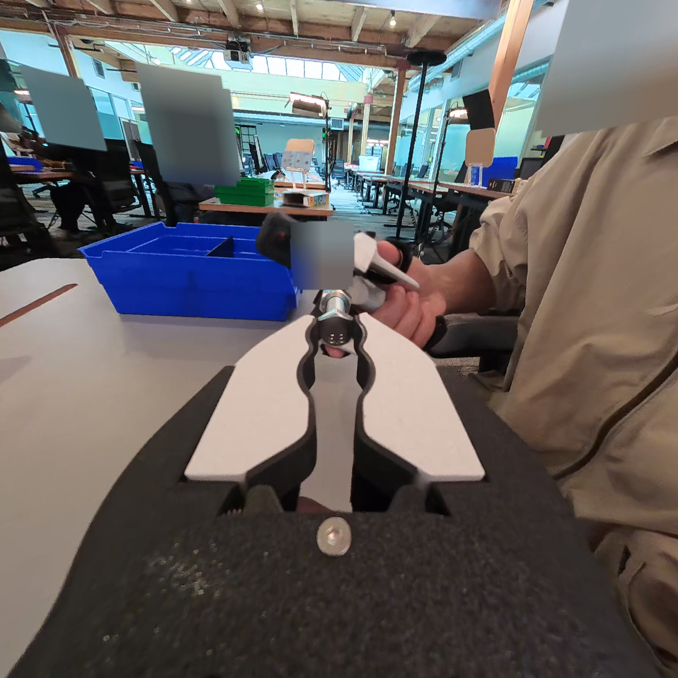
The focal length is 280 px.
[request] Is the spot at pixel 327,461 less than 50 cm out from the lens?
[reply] Yes.
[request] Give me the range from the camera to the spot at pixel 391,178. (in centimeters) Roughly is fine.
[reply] 457 cm.
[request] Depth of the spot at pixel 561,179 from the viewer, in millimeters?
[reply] 327 mm.
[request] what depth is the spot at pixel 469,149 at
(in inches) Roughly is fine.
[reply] 86 in.
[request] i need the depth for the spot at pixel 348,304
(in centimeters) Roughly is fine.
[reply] 15 cm.
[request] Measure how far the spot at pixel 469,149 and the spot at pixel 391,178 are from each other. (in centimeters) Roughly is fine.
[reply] 264 cm.
